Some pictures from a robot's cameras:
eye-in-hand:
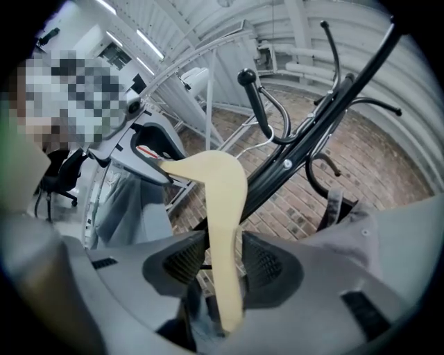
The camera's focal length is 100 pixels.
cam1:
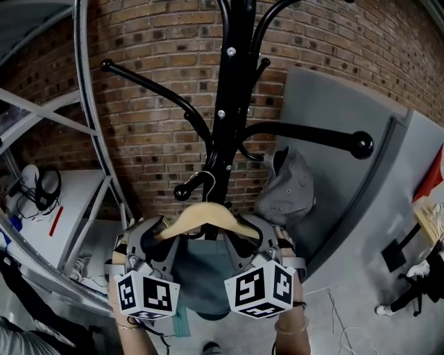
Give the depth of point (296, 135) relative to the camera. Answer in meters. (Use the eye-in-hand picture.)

0.133 meters

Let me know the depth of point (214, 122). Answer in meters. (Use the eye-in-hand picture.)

1.078 meters

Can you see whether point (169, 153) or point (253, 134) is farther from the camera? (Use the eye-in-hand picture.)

point (253, 134)

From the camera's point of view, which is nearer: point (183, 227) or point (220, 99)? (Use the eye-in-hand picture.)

point (183, 227)

